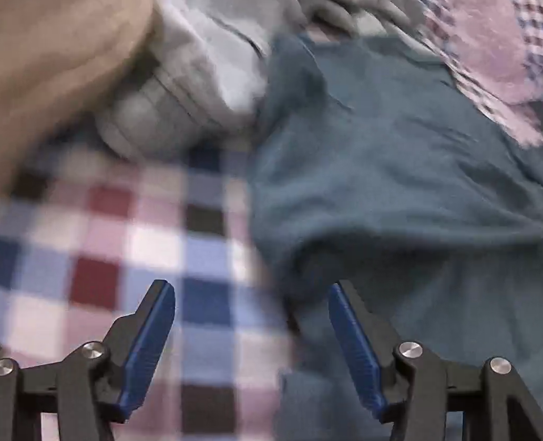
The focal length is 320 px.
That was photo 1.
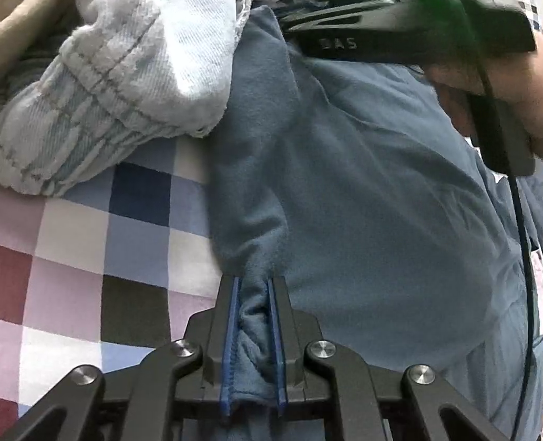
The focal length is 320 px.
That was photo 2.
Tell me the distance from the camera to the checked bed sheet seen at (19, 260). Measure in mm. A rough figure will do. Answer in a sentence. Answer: The depth is 77 millimetres.
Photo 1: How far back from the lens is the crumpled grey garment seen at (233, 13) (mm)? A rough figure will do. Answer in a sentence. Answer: It's about 235 millimetres away.
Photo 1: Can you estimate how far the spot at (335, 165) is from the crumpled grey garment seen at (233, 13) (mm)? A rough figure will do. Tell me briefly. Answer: Around 162 millimetres, point to point.
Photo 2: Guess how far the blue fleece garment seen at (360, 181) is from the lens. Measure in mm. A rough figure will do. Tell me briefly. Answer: Estimated at 158 millimetres.
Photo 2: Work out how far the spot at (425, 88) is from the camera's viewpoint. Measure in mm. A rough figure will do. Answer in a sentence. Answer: The camera is 267 millimetres from the spot at (425, 88).
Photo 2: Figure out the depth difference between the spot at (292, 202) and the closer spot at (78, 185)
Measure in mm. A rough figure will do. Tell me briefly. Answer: Around 39 millimetres, I think.
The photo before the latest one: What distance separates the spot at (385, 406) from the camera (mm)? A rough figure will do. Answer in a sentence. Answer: Its depth is about 65 millimetres.
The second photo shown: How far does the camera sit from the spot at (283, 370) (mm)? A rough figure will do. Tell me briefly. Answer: 75 millimetres from the camera.
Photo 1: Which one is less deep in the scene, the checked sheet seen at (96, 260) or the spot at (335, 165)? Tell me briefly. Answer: The checked sheet seen at (96, 260).
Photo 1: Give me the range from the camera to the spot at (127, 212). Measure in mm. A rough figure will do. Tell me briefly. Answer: Roughly 152 millimetres.
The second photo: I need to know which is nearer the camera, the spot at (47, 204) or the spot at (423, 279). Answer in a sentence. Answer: The spot at (47, 204) is nearer.
